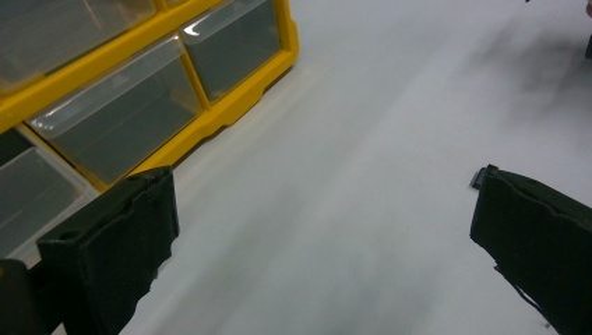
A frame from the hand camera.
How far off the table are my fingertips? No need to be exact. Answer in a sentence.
The drop is 12 cm.

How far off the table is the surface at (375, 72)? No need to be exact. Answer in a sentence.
It's 0 cm up.

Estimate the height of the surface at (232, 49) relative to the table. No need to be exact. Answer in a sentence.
Its height is 6 cm.

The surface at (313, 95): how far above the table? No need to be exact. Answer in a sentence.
Its height is 0 cm.

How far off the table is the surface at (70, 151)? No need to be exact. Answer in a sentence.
It's 7 cm up.

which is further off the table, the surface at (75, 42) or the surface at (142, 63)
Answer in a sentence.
The surface at (75, 42) is higher.

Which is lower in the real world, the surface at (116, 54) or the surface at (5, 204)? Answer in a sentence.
It's the surface at (5, 204).

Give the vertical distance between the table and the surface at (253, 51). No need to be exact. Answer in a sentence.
It's 5 cm up.

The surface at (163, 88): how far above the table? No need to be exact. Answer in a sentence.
Its height is 7 cm.

